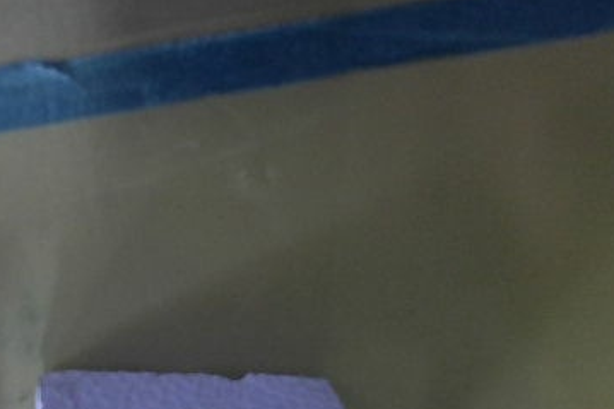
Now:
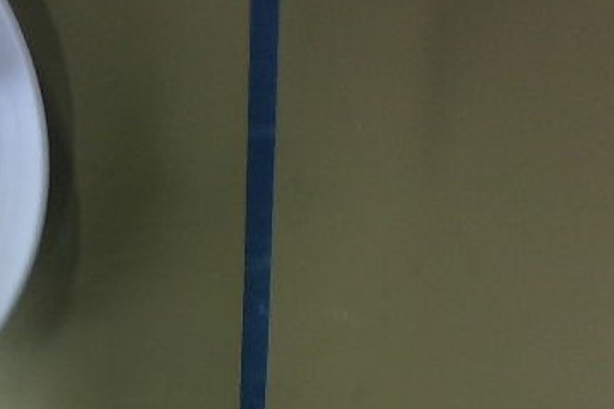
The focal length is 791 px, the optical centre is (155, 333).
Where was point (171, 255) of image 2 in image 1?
out of view
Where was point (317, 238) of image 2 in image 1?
out of view
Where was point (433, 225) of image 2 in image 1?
out of view
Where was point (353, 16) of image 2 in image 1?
out of view
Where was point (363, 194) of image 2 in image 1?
out of view
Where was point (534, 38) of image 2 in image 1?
out of view
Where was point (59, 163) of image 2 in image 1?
out of view
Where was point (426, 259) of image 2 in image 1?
out of view
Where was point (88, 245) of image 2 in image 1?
out of view
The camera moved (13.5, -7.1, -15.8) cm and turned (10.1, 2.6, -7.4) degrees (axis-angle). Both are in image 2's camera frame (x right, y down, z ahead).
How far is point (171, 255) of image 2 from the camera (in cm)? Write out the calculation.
In image 1: out of view, so can't triangulate
Depth ≈ 28.0 cm
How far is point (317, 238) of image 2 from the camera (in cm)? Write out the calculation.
In image 1: out of view, so can't triangulate
Depth ≈ 28.2 cm
